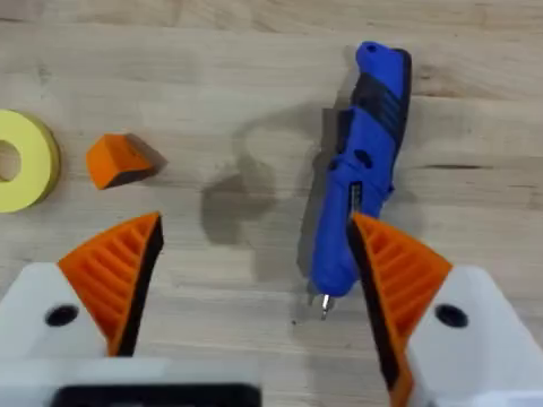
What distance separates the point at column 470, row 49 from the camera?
0.356 m.

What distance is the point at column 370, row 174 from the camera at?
0.327 m, roughly.

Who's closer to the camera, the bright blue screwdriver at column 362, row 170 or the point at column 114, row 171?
It looks like the point at column 114, row 171 is nearer.

